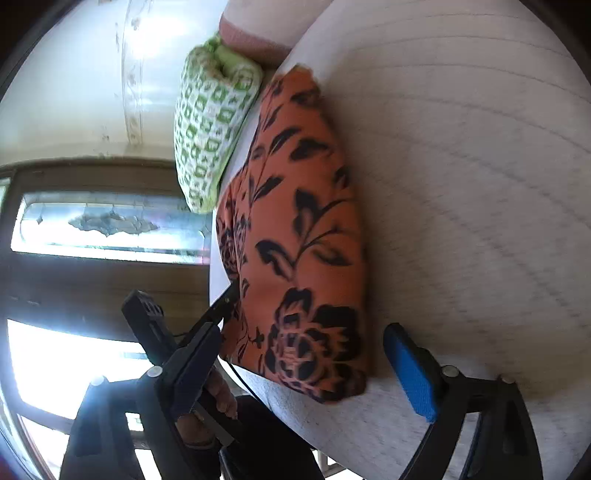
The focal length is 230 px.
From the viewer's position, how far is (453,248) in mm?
87

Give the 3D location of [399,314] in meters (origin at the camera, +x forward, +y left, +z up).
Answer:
(0.110, -0.053, -0.030)

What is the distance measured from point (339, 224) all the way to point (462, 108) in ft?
0.32

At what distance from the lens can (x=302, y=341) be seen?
118mm

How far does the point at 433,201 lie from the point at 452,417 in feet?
0.31

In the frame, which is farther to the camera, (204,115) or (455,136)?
(204,115)

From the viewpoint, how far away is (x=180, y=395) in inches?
2.50

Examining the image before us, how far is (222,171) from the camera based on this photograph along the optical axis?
58.5 cm

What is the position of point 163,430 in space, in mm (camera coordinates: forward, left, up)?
(41, 38, -49)

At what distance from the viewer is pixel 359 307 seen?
11.6 centimetres

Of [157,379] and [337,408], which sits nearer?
[157,379]

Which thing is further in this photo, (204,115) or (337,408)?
(204,115)

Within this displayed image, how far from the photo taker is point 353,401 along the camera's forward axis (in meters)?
0.13

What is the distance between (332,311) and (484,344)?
76 mm

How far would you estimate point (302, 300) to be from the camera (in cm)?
12.5

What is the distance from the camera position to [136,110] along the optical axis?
0.79 m

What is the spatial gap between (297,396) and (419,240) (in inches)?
7.42

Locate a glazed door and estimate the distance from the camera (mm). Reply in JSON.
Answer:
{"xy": [111, 225], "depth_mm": 899}
